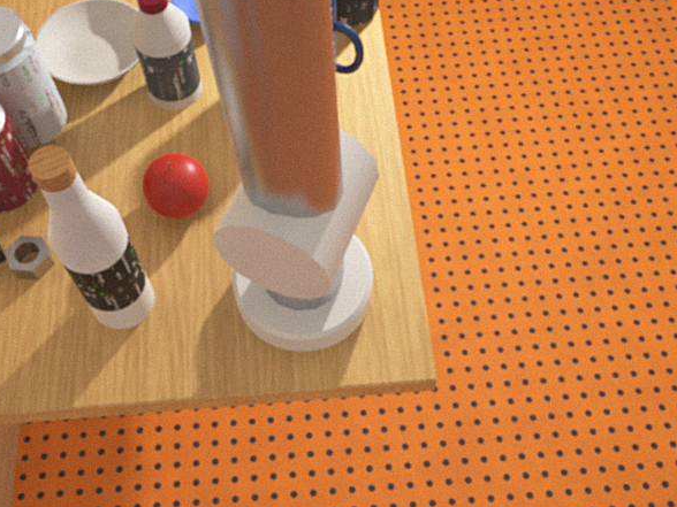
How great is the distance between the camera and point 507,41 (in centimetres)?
193.3

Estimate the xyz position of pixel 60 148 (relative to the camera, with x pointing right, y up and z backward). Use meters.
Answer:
(-0.202, 0.076, -0.567)

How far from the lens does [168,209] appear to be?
772 millimetres

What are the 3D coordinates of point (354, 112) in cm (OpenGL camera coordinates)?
(1.7, 15.8, -87.9)

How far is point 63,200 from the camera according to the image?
1.903ft

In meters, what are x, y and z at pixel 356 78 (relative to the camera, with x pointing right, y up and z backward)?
(0.020, 0.201, -0.903)

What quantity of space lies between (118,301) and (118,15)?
1.319ft

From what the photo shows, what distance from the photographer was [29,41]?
30.06 inches

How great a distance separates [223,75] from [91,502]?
1.14m

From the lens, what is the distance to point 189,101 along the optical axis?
2.874 ft

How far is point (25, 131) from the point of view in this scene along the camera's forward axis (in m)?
0.82

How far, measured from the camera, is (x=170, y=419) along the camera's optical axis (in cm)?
146.6

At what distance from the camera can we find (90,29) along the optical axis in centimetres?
93.0

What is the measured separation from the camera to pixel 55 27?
913 mm
